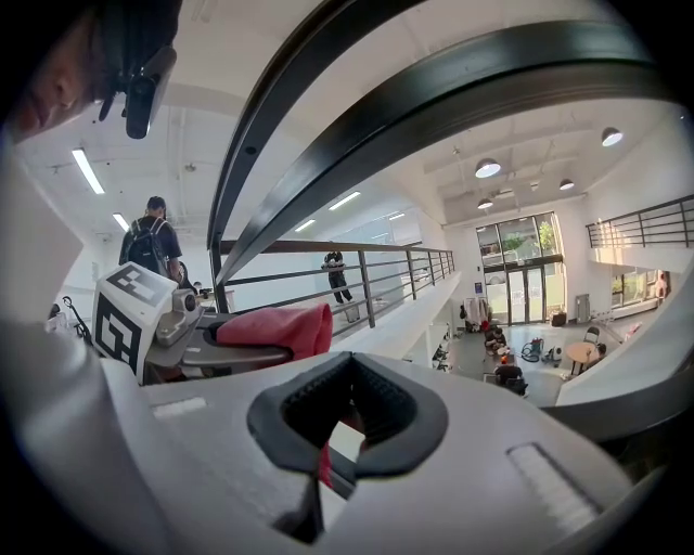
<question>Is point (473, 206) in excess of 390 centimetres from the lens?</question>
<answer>yes</answer>
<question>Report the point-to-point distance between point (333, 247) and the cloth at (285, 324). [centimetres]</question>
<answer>about 122 centimetres</answer>
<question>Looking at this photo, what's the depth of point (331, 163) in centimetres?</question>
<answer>about 9 centimetres</answer>
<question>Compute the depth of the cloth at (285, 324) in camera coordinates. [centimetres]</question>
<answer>about 15 centimetres</answer>
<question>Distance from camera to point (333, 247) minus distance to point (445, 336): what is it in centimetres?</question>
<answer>about -239 centimetres</answer>
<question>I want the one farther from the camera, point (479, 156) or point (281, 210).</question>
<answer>point (479, 156)</answer>
